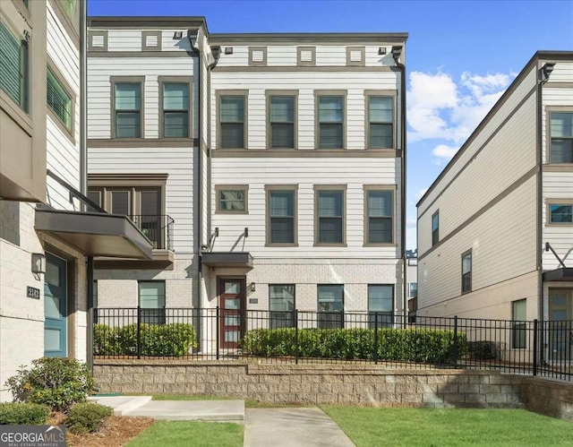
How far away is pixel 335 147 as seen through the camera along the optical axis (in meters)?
20.7

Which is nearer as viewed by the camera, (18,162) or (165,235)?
(18,162)

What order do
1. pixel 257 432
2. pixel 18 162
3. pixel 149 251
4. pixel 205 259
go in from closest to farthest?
pixel 18 162 → pixel 257 432 → pixel 149 251 → pixel 205 259

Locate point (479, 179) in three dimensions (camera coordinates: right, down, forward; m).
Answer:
(7.60, -1.73, 26.03)

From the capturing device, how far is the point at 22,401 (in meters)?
9.78

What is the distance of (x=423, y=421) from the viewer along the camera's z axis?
12586 millimetres

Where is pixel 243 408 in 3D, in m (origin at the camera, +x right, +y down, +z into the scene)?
(-0.81, 3.51, 12.52)

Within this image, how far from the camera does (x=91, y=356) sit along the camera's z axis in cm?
1359

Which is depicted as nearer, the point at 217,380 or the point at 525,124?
the point at 217,380

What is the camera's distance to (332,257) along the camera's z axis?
2041 cm

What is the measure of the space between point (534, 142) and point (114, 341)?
43.7 feet

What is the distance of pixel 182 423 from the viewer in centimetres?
1067

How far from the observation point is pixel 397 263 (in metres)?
20.4

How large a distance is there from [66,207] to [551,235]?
13710mm

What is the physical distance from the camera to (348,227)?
20.5 m

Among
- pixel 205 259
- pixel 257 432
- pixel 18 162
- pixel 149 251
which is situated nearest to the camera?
pixel 18 162

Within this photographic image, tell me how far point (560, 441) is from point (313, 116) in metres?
12.8

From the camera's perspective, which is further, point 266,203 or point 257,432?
point 266,203

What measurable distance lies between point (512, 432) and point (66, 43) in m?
10.8

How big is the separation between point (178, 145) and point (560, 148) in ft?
37.1

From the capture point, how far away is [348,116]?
812 inches

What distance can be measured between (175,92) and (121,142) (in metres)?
2.19

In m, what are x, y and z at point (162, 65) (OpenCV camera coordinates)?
(-3.71, -4.71, 19.75)
